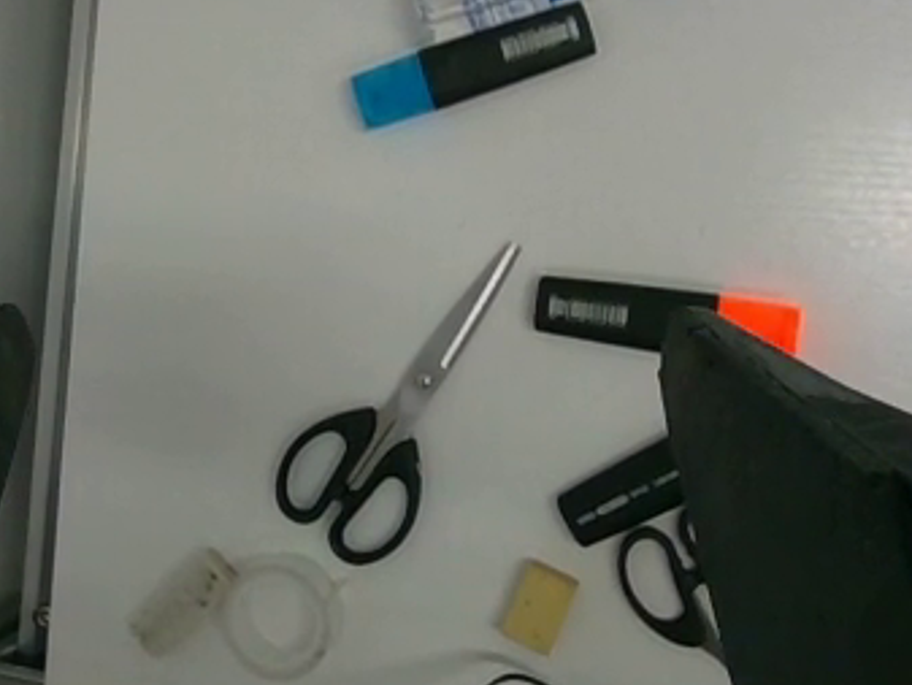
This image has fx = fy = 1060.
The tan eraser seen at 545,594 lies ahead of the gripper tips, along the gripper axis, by 71 millimeters.
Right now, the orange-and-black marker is 302 millimeters from the gripper tips.
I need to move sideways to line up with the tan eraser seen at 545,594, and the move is 74 millimeters right.
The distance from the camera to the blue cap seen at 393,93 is 459 millimeters.
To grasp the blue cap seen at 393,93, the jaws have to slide right.
